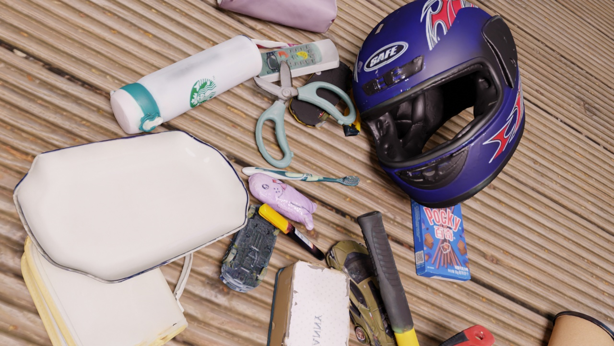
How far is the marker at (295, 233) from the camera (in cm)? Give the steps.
Edges: (259, 207), (325, 257)
True span across the view ≈ 11.0 cm
Span in pixels = √((325 − 259)² + (257 − 207)²) = 83 px
Focal length ≈ 440 px
Depth = focal length × true span / span in pixels = 440 × 11.0 / 83 = 58.3 cm
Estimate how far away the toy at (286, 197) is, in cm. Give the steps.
Edges: (248, 177), (312, 218)
True span across the view ≈ 10.4 cm
Span in pixels = √((312 − 248)² + (218 − 177)²) = 76 px
Depth = focal length × true span / span in pixels = 440 × 10.4 / 76 = 60.2 cm
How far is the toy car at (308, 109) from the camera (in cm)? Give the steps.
Edges: (346, 64), (298, 121)
True span across the view ≈ 12.4 cm
Span in pixels = √((346 − 298)² + (121 − 64)²) = 75 px
Depth = focal length × true span / span in pixels = 440 × 12.4 / 75 = 72.7 cm
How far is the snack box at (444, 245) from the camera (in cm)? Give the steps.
Edges: (411, 199), (469, 279)
True span across the view ≈ 16.0 cm
Span in pixels = √((469 − 411)² + (279 − 199)²) = 99 px
Depth = focal length × true span / span in pixels = 440 × 16.0 / 99 = 71.1 cm
